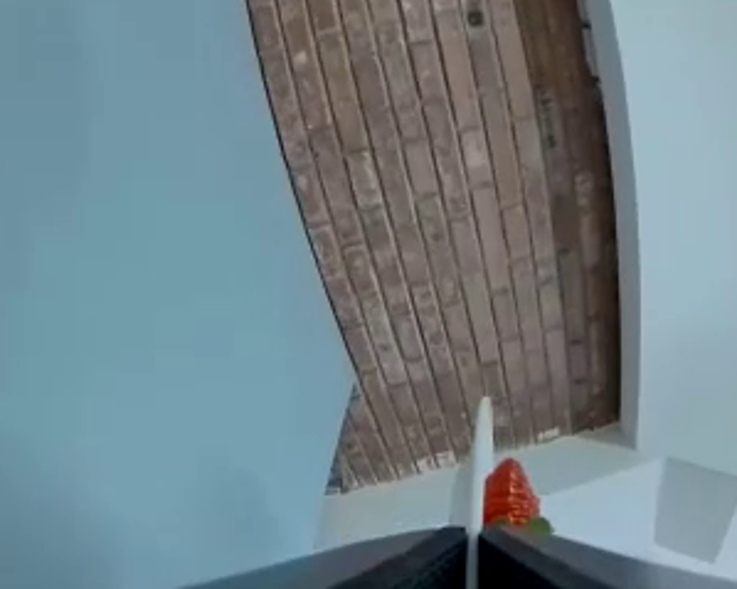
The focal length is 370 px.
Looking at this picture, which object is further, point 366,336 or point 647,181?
point 366,336

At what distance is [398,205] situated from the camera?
747 mm

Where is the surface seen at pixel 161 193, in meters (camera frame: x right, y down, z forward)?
(-0.208, -0.102, 0.370)

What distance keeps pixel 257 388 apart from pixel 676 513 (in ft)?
3.56

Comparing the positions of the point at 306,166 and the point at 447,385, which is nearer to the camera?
the point at 306,166

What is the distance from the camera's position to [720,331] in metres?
0.60

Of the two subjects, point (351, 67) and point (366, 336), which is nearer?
point (351, 67)

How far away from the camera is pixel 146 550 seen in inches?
8.61

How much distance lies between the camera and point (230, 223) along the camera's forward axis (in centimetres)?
49.6

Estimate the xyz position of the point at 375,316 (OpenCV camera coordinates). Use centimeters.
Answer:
(1.5, 4.8, 81.8)

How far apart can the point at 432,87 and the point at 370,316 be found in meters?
0.48

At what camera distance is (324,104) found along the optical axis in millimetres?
705

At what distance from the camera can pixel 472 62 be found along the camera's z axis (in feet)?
2.14

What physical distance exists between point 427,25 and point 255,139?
0.38 m

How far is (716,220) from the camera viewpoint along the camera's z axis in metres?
0.54

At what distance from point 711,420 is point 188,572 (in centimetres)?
112.9

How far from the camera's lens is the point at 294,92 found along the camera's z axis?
70.2 cm
